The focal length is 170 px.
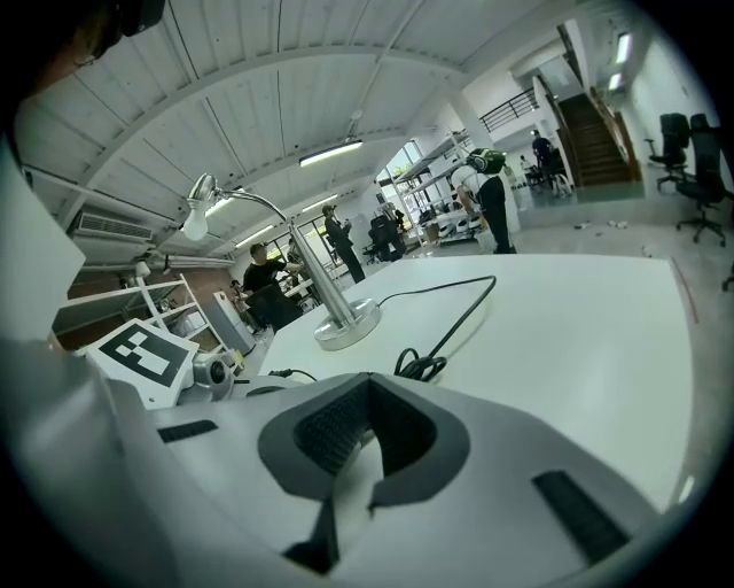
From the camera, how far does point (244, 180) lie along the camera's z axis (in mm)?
2204

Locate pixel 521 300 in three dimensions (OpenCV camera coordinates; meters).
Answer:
(0.198, 0.013, 0.184)

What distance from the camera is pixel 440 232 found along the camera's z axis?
333.0cm

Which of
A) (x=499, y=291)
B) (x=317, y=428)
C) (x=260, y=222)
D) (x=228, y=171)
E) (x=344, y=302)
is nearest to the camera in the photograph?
(x=317, y=428)

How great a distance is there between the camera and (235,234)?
367.8 centimetres

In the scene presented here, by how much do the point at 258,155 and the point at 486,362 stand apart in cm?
328.6

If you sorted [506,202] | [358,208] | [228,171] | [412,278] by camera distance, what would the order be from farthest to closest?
[358,208] → [506,202] → [228,171] → [412,278]

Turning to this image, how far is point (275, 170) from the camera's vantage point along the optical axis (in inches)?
92.50

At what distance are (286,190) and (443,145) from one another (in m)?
3.280

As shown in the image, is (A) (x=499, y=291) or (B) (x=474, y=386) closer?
(B) (x=474, y=386)

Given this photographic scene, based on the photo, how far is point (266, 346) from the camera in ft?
10.406

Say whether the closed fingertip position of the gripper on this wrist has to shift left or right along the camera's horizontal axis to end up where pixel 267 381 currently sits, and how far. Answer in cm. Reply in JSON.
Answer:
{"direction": "left", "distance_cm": 9.0}

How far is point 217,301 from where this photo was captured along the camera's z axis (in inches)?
114.24

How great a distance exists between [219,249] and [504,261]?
18.381 ft

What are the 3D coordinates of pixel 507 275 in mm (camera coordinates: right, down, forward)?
(234, -25, 247)

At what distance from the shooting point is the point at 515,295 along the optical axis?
0.197 meters

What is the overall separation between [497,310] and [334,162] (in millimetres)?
4227

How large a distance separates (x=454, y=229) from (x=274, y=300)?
10.777ft

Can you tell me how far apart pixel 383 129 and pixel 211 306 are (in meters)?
5.021

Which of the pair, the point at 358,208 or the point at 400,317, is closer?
the point at 400,317

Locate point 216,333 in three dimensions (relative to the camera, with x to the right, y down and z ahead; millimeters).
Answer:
(-2619, 744, 2348)

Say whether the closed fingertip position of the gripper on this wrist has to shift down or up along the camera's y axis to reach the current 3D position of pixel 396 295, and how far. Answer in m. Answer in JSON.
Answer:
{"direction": "up", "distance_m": 0.040}

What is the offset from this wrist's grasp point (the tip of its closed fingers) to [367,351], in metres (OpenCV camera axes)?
(0.004, 0.042, 0.151)

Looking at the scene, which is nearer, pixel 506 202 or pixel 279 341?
pixel 279 341

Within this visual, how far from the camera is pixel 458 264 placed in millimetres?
389

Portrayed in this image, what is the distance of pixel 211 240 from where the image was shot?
329.8 cm

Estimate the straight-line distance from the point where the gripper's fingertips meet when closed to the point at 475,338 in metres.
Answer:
0.147
